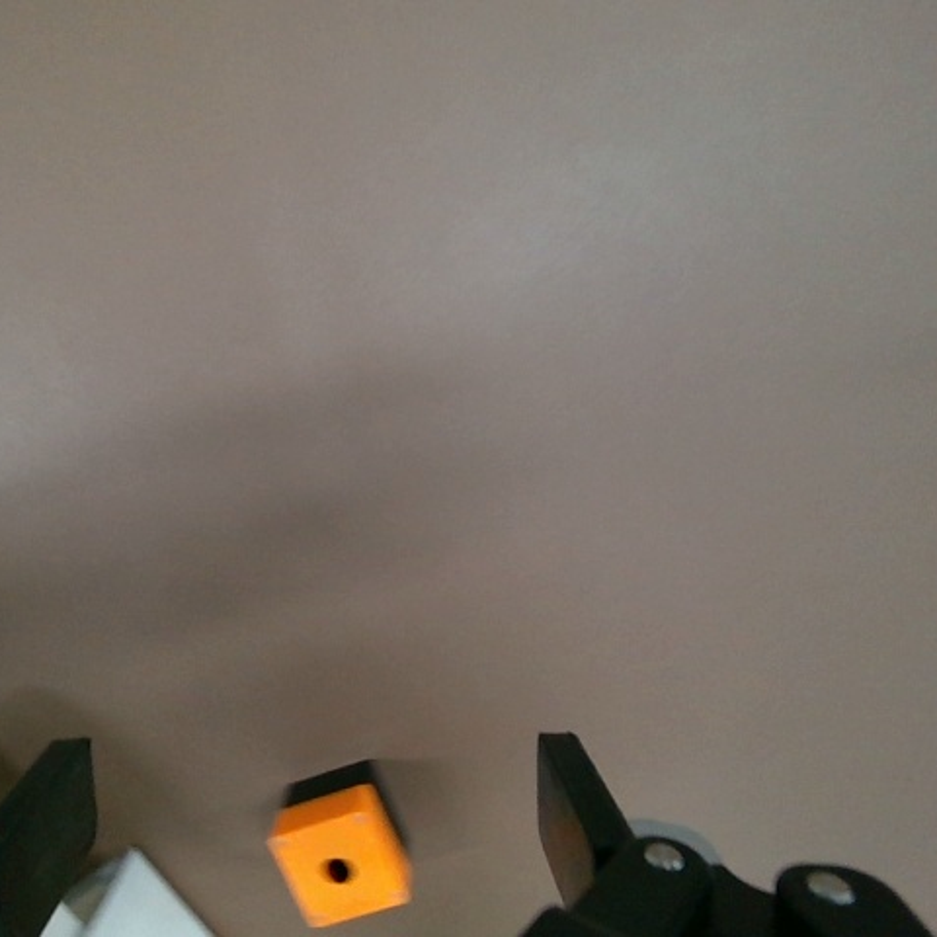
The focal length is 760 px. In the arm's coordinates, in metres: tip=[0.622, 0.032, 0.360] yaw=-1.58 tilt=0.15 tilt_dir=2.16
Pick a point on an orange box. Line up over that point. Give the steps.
Orange box: pixel (336, 844)
Going straight down, the gripper lands at: (412, 451)
Gap right in the picture ≈ -0.048 m
Gap up in the picture ≈ -0.265 m
Picture right, in the arm's axes = (cos(yaw), sin(yaw)) = (cos(-1.58), sin(-1.58)) = (-0.009, -1.000)
Picture up, in the arm's axes = (-sin(yaw), cos(yaw)) = (1.000, -0.009)
Move = gap right · picture right + gap up · picture up = -0.048 · (-0.009, -1.000) + (-0.265) · (1.000, -0.009) = (-0.265, 0.050) m
Goal = tip + move = (0.622, 0.032) + (-0.265, 0.050) = (0.357, 0.082) m
Distance to move = √((-0.265)² + 0.050²) = 0.270 m
Already lined up (within 0.02 m)? 0.270 ≥ 0.02, so no
